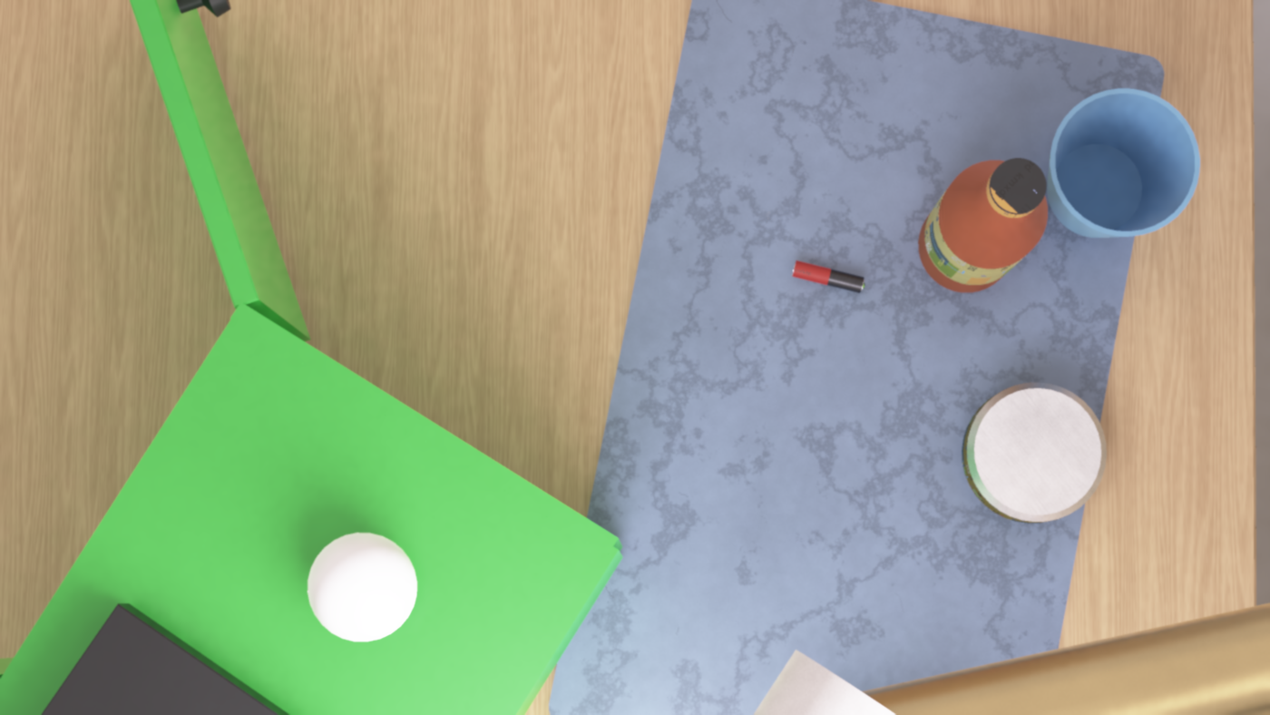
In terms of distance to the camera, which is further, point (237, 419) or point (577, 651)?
point (577, 651)

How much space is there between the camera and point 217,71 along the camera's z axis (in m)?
1.61

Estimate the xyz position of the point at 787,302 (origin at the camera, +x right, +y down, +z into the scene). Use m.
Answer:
(0.095, -0.034, 1.605)

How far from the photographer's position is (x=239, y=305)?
1.39m

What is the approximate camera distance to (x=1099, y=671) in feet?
3.88

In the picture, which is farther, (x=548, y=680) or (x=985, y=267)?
(x=548, y=680)

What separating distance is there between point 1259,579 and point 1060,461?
37.02 inches

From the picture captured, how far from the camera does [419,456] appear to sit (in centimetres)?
138.1

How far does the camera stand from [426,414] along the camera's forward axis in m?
1.60

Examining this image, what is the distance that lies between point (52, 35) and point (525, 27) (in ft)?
0.98

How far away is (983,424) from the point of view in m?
1.56

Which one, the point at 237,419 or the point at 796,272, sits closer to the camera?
the point at 237,419

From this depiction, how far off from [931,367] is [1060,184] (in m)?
0.14

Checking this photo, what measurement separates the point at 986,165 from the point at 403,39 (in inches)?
15.52

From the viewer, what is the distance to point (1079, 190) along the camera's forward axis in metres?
1.61

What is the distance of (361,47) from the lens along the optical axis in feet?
5.33

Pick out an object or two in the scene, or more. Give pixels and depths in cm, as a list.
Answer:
- battery [828, 277]: 159.6 cm
- bottle [984, 224]: 143.3 cm

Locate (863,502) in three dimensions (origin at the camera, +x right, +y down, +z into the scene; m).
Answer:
(0.141, 0.090, 1.593)
